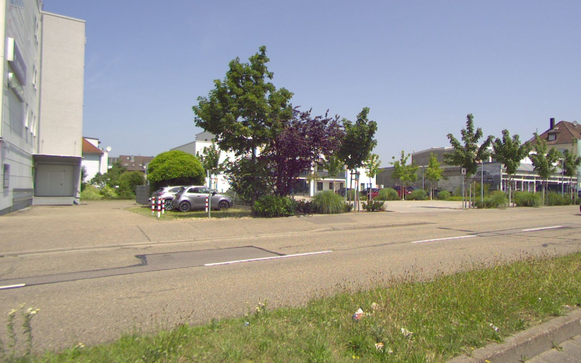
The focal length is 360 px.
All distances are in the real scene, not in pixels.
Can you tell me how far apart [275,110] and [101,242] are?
814 centimetres

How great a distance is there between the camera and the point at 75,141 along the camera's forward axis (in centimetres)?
3005

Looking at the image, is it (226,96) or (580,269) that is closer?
(580,269)

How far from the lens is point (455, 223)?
49.5 ft

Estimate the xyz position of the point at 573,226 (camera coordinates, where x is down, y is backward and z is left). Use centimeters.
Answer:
(172, -1419, -1134)

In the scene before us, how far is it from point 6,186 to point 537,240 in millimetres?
22397

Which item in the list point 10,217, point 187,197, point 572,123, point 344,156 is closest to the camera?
point 10,217

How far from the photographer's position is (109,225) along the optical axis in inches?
480

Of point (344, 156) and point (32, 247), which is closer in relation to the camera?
point (32, 247)

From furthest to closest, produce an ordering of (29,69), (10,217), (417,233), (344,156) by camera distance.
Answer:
(29,69) → (344,156) → (10,217) → (417,233)

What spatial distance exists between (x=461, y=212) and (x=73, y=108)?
3006cm

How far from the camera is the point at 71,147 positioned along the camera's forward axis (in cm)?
2992

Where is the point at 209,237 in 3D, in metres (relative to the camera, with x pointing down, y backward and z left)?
(1.59, -10.83, 2.39)

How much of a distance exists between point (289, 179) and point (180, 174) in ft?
48.5

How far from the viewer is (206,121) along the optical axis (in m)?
15.9

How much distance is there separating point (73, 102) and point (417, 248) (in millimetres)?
30629

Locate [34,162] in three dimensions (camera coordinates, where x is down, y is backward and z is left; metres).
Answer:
(-1.43, -28.60, 19.86)

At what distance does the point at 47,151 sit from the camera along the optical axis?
2723 cm

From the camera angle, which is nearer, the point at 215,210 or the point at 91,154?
the point at 215,210

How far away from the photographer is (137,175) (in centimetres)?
5366

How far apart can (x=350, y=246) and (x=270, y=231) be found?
349 centimetres

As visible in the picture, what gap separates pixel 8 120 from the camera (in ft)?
58.7

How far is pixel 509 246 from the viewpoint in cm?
900
